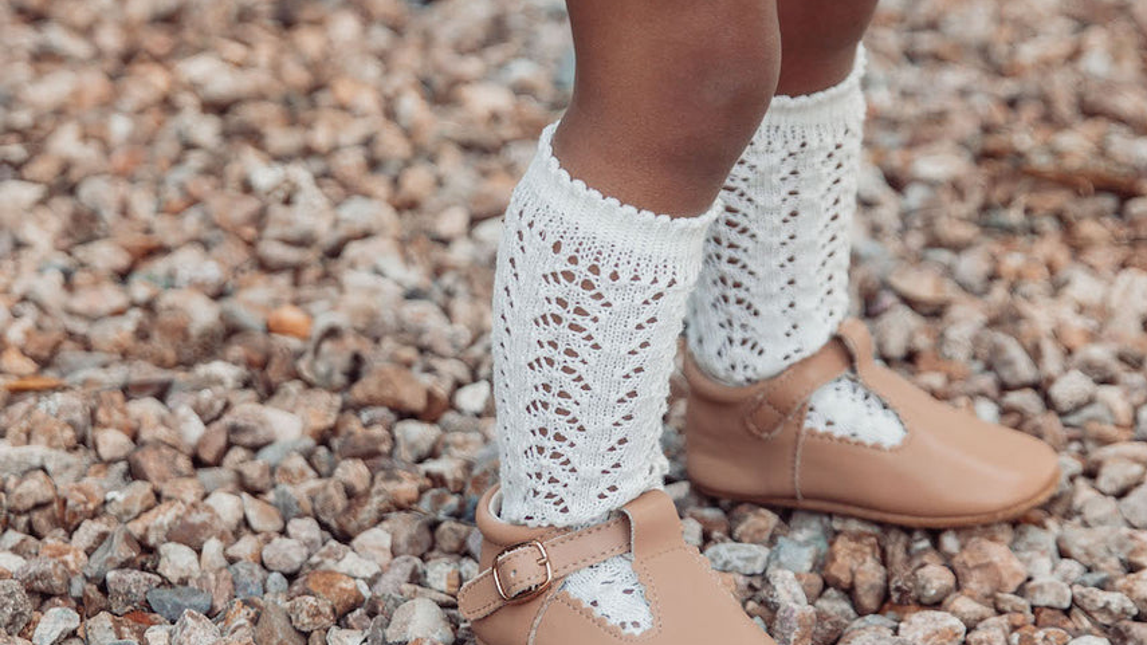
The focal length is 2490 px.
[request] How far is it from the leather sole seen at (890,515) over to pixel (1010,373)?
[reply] Roughly 0.129 metres in a straight line.
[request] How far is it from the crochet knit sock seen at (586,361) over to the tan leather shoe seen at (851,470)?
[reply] Roughly 0.172 metres in a straight line.
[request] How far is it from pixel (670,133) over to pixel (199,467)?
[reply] Roughly 0.295 metres in a straight line.
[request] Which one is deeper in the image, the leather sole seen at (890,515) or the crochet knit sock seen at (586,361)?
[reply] The leather sole lies farther out.
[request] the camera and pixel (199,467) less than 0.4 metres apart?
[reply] no
